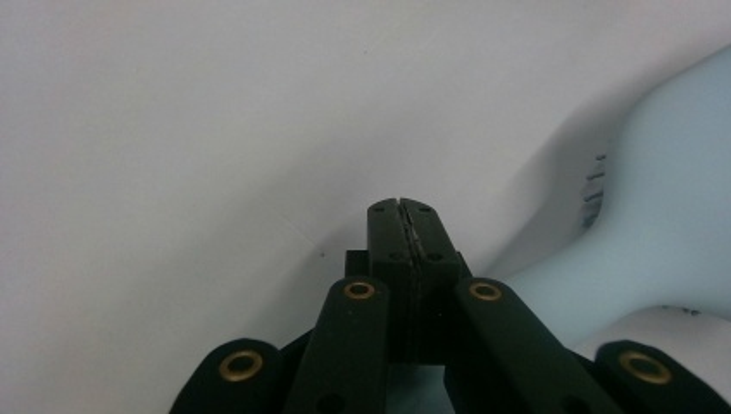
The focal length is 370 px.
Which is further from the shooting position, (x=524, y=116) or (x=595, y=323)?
(x=524, y=116)

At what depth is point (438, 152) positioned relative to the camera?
137mm

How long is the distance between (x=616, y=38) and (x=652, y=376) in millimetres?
147

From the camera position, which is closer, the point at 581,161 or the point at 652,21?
the point at 581,161

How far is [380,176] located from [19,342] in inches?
5.22

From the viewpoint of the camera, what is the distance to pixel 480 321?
64mm

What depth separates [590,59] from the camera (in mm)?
148

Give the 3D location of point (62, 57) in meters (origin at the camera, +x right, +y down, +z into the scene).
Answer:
(-0.140, -0.069, 0.173)

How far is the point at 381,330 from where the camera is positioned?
0.062 m

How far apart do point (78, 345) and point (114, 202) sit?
5.1 cm

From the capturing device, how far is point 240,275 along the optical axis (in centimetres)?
12.6

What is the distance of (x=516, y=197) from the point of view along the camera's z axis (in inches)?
5.05

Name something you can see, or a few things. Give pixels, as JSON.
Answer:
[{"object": "hairbrush", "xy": [673, 173]}]

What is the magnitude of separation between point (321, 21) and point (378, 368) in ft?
0.516

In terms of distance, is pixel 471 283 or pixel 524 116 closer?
pixel 471 283

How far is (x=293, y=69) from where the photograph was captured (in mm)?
158

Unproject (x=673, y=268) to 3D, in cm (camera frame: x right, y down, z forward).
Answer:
(8.9, 1.8, 10.6)

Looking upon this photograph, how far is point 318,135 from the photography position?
0.474 feet
